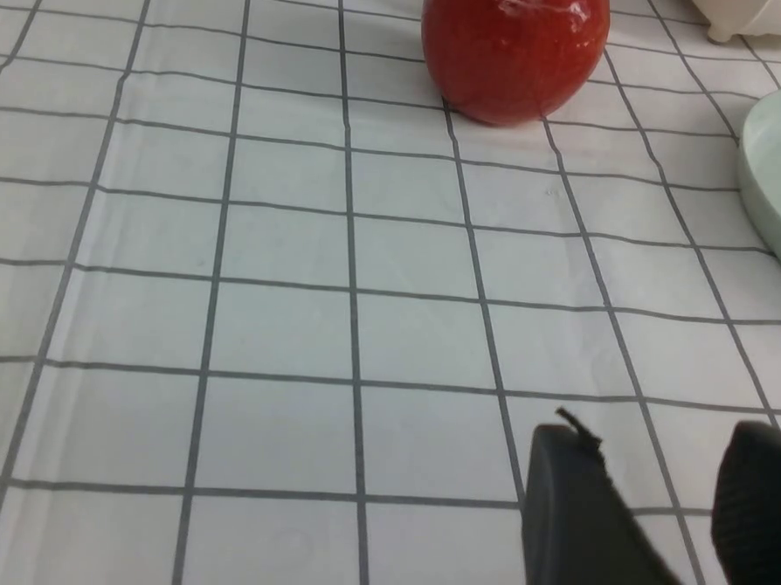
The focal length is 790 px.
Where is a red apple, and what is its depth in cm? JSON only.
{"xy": [516, 7], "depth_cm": 29.5}
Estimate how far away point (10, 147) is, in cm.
27.4
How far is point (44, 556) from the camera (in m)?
0.182
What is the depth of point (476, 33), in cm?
30.1
